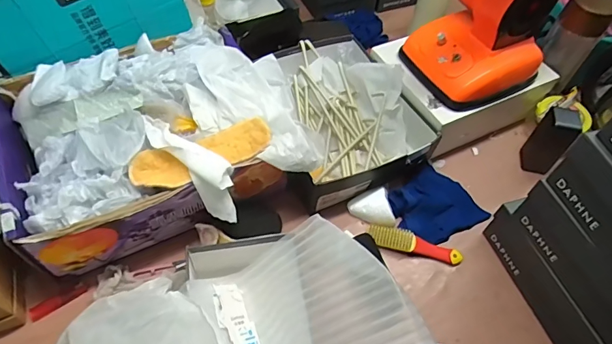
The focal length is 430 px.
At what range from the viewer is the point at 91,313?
556 millimetres

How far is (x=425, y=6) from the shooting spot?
2.995 feet

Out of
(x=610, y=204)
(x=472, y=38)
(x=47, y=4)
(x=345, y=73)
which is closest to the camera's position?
(x=610, y=204)

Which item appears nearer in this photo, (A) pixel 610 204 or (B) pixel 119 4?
(A) pixel 610 204

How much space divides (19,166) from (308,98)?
49.2cm

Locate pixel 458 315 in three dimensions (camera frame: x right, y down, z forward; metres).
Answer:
(0.232, 0.219, 0.655)

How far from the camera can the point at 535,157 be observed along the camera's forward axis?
79.7 cm

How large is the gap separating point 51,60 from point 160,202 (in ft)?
1.051

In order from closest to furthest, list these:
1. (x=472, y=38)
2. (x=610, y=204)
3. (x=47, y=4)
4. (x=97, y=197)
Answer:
(x=610, y=204) < (x=97, y=197) < (x=47, y=4) < (x=472, y=38)

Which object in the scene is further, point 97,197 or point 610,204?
point 97,197

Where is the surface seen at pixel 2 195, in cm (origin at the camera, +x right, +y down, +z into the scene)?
(-39.8, 3.0, 56.4)

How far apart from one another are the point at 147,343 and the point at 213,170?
0.745ft

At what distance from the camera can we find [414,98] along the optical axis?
771mm

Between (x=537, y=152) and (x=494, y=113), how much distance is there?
10.9 centimetres

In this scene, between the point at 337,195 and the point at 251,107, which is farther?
the point at 337,195

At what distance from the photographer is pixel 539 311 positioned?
0.656 m

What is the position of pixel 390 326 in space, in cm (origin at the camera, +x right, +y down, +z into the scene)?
(10.2, 18.7, 52.1)

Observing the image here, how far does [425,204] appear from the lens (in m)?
0.729

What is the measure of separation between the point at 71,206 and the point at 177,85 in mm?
238

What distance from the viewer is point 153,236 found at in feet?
2.205

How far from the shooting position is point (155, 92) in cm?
67.5

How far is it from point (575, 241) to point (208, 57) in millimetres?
577

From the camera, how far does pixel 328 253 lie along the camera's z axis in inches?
23.28
